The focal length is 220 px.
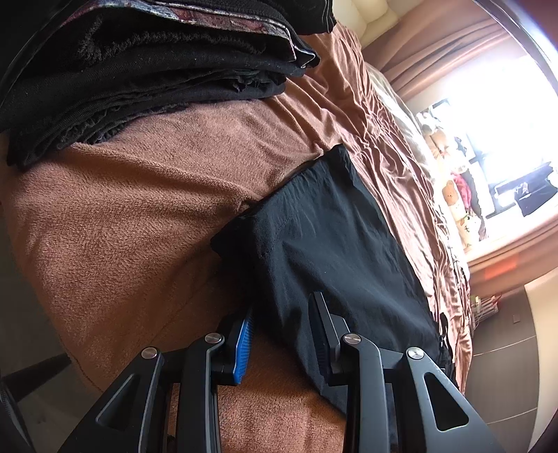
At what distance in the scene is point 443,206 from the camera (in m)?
1.042

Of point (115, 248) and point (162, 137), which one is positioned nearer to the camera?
point (115, 248)

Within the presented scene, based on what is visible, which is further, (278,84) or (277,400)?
(278,84)

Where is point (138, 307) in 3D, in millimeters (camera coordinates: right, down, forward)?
(-67, 31, 82)

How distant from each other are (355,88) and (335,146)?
305 mm

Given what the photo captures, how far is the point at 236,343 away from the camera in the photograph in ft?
0.251

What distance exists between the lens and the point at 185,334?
0.092m

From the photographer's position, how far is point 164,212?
0.104 metres

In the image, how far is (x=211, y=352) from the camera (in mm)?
70

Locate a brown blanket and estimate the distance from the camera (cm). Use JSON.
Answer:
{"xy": [140, 227], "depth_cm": 9.3}

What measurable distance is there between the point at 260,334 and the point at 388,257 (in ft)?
0.647

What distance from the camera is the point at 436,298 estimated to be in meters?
0.430

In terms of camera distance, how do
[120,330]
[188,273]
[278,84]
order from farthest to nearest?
1. [278,84]
2. [188,273]
3. [120,330]

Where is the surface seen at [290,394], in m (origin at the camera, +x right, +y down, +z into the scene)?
(0.007, 0.097, 0.112)

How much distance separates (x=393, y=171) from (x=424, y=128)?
1.148 m

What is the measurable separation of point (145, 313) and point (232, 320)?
0.140ft

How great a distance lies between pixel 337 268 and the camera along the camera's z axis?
0.175 m

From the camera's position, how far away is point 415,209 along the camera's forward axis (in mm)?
510
